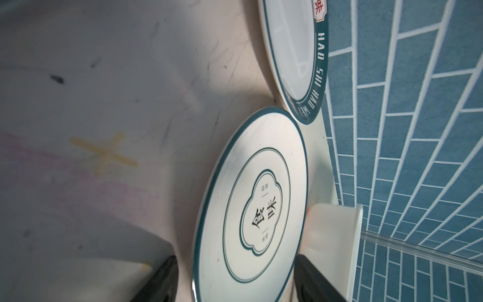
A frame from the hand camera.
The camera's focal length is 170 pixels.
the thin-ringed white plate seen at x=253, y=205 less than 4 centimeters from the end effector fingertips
no
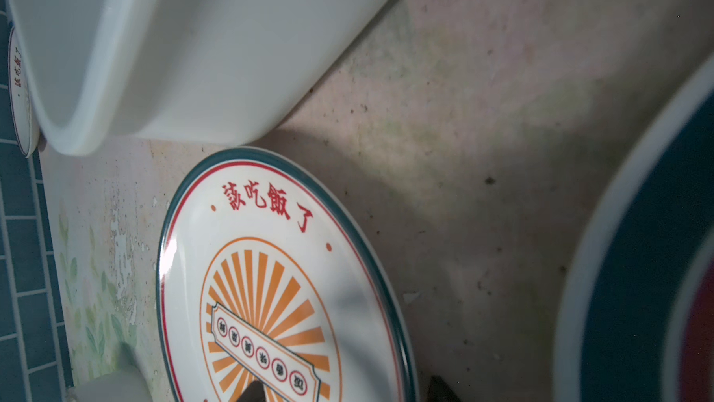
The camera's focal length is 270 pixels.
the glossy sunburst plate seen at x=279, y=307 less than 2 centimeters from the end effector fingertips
no
